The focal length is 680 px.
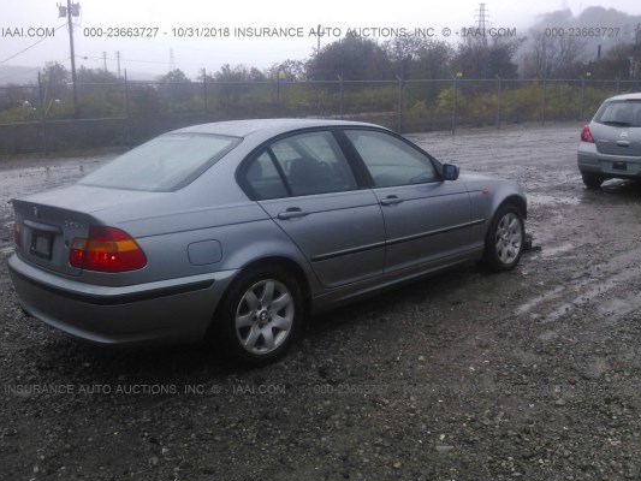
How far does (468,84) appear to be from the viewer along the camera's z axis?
100ft

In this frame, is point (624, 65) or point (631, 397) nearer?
point (631, 397)

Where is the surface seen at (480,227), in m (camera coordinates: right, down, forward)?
(1.39, -0.11, 5.91)

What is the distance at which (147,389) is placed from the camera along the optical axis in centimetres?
406

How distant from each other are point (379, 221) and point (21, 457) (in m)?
2.78

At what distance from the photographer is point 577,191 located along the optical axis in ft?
37.2

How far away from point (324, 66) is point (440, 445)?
30931 millimetres

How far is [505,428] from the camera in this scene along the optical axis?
11.7 feet

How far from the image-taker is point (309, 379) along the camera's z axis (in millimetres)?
4176

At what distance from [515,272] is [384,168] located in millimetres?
1974

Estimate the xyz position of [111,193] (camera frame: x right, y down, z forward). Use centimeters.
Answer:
(-131, -30, 420)

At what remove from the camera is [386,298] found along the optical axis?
224 inches

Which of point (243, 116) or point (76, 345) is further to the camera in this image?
point (243, 116)

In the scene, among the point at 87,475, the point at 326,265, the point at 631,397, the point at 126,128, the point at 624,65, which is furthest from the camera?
the point at 624,65

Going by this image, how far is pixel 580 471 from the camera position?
317cm

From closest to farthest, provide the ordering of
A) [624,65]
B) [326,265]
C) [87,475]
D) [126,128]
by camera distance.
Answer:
[87,475], [326,265], [126,128], [624,65]

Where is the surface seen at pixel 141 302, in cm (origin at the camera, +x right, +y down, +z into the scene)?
(-98, 34, 368)

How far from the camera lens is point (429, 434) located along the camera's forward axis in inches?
139

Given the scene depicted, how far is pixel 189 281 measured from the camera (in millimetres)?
3825

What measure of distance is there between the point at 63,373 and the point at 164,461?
4.35 feet

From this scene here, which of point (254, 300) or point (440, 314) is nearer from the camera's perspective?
point (254, 300)

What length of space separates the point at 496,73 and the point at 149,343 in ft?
126

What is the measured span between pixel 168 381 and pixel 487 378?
196cm
